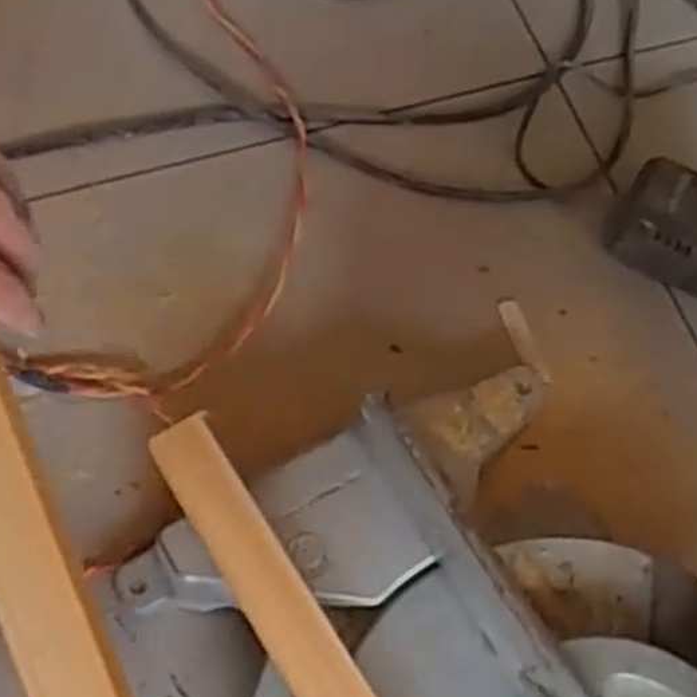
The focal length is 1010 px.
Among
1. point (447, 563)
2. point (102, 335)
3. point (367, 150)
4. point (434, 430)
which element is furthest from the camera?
point (367, 150)

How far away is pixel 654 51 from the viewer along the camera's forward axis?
76.9cm

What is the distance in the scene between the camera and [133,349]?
0.642 meters

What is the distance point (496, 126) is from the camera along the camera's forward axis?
730mm

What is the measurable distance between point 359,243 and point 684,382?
23.0 cm

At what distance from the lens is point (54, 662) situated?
339 mm

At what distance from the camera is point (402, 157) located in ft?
2.357

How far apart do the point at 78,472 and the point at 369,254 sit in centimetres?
23.9

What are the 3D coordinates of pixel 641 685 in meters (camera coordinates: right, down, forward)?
(0.138, 0.160, 0.485)

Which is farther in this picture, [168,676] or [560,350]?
[560,350]

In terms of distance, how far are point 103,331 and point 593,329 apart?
1.051 ft

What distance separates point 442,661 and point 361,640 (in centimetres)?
4.1

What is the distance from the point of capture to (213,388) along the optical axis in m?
0.632

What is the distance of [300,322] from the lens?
25.90 inches

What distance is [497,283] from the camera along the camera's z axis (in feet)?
2.237

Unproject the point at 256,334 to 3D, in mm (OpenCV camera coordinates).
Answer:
(-59, -9, 648)

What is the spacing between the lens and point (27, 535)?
0.354 metres

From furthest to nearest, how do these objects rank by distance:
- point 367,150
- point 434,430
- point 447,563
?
1. point 367,150
2. point 434,430
3. point 447,563

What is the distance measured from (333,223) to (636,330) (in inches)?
8.43

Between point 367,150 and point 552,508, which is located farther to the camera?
point 367,150

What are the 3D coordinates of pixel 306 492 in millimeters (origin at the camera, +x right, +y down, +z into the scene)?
(-23, 77, 536)

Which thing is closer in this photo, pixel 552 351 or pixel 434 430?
pixel 434 430

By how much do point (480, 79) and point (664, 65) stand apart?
0.140m
